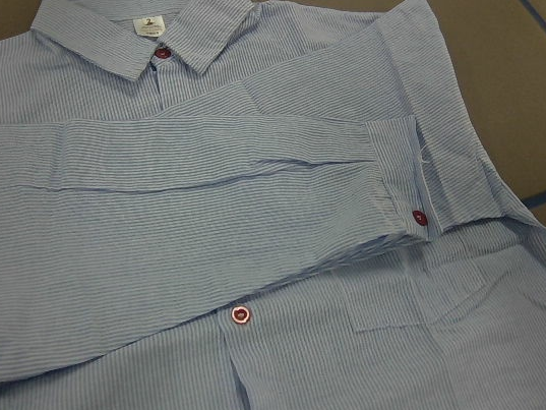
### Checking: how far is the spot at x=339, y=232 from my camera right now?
roughly 33.3 centimeters

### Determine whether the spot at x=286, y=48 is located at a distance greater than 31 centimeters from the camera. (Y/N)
Y

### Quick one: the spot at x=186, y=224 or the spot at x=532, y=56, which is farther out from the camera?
the spot at x=532, y=56

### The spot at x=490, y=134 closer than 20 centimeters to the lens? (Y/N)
N

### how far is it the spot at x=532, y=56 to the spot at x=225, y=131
roughly 33.4 centimeters

